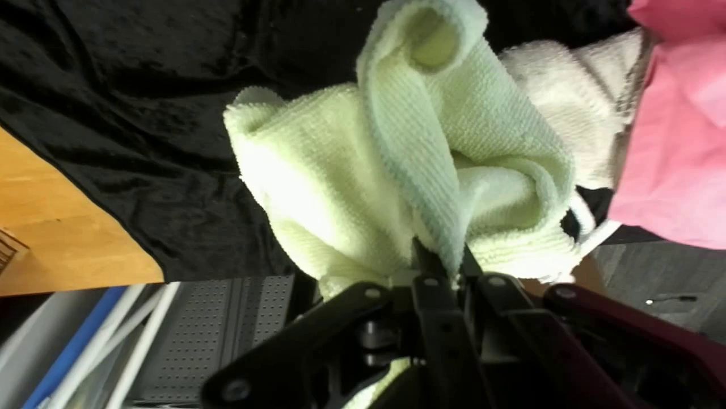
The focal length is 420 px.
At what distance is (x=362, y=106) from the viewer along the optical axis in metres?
0.144

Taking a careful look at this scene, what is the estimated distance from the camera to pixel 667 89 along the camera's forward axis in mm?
266

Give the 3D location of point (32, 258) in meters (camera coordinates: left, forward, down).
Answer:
(0.462, 0.578, 0.071)

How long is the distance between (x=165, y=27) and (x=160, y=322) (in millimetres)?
1015

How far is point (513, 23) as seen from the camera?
0.949 ft

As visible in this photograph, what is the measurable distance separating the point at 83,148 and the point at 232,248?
19.2 centimetres

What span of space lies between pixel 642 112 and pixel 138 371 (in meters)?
1.206

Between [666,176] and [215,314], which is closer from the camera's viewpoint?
[666,176]

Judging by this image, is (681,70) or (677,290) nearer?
(681,70)

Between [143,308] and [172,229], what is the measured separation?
78.7 centimetres

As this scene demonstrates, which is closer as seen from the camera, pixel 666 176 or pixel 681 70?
pixel 681 70

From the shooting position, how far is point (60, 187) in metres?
0.460

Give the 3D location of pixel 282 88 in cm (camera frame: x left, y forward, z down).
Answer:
(6.7, 34.1, -9.7)

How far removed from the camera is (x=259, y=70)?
0.327 meters

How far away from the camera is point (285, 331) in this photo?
102mm

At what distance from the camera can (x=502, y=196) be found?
16.2cm

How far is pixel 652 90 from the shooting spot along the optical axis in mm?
272
